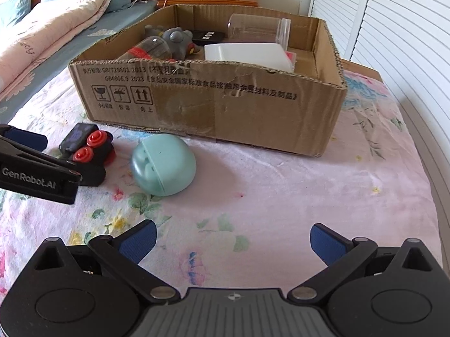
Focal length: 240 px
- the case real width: 5 centimeters
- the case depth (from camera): 17 centimeters
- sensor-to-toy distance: 17 centimeters
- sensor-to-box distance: 18 centimeters
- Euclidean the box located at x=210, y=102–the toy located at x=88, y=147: 11 centimeters
